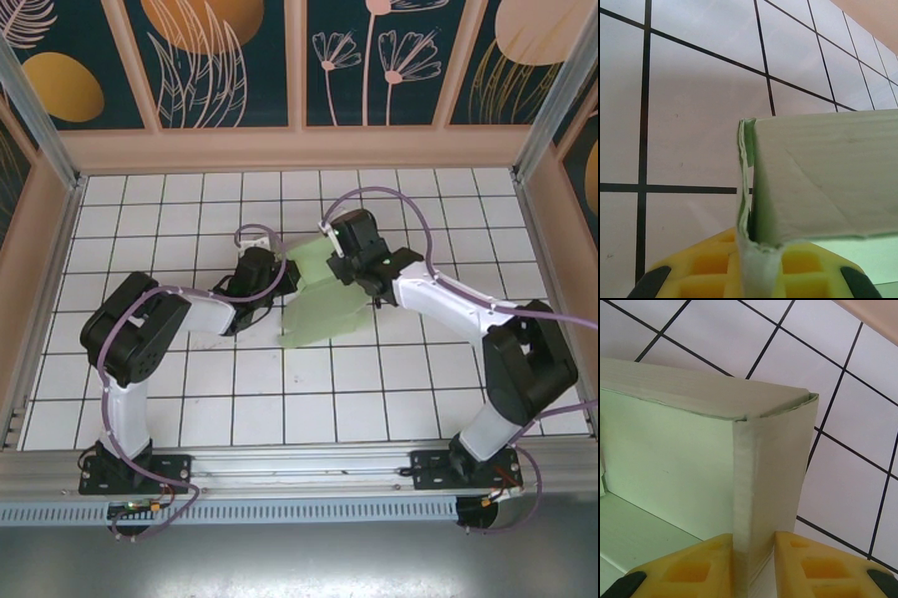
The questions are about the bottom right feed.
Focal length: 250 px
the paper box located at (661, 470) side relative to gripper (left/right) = left
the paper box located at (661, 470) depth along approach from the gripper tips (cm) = 6.0
